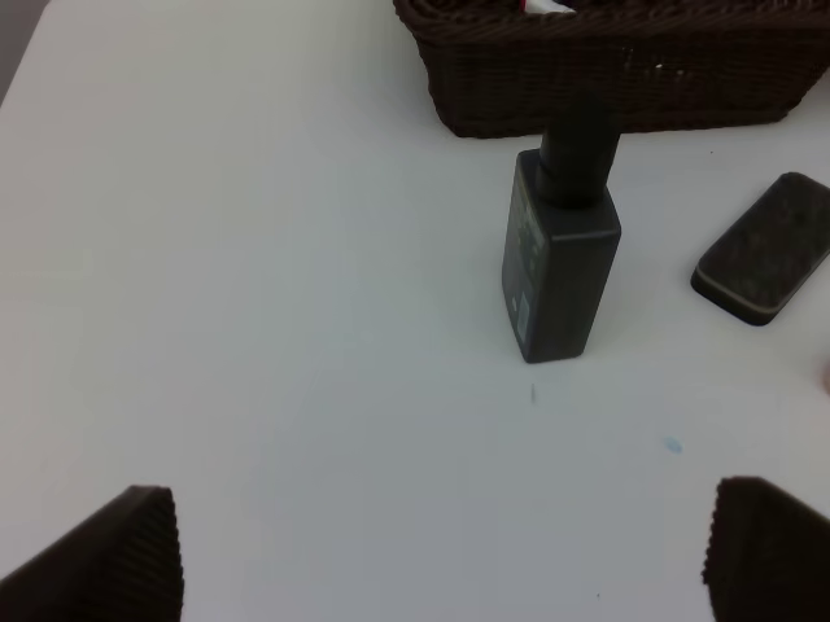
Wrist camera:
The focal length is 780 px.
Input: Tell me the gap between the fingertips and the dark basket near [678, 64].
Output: 413 millimeters.
